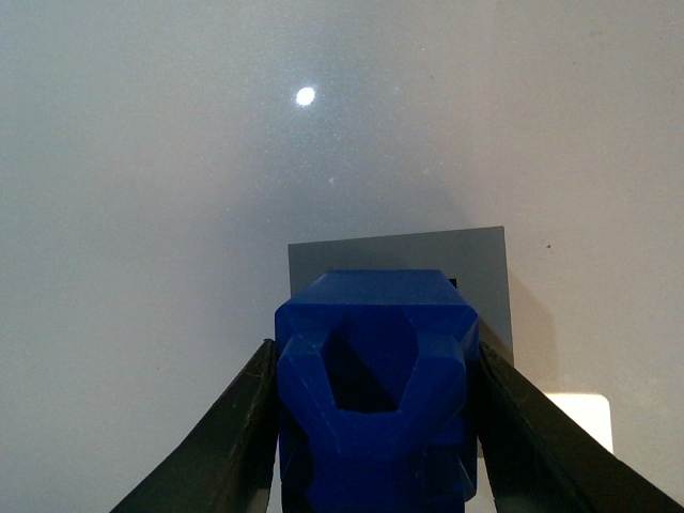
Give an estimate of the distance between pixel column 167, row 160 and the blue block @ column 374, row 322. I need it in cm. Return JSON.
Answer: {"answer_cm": 25.0}
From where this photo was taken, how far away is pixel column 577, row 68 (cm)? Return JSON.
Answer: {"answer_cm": 22.9}
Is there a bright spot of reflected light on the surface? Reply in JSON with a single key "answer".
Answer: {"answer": "yes"}
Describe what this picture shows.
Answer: Two black gripper fingers hold a blue object above a grey square and a white item lying on a pale, slightly shiny surface.
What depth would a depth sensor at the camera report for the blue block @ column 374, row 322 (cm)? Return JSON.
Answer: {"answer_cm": 8.8}
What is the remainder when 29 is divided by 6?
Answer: Five
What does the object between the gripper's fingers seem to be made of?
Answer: Plastic, by the look of it
